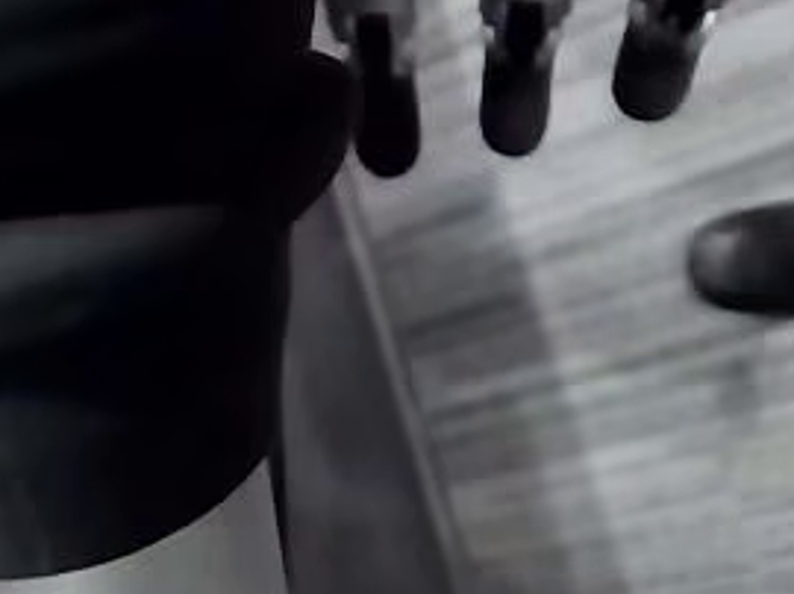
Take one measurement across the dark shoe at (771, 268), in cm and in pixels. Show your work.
Real size ≈ 7.1 cm
Endpoints: (771, 204), (771, 316)
Size in pixels = 316 - 204 = 112 px
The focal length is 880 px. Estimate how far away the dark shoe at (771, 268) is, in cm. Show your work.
Depth = focal length × real size / size in pixels = 880 × 7.1 / 112 = 55.8 cm
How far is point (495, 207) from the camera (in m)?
0.620
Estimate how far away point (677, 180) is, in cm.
58.2
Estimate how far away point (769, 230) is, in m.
0.553
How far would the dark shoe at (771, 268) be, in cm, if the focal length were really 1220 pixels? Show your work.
Depth = focal length × real size / size in pixels = 1220 × 7.1 / 112 = 77.3 cm
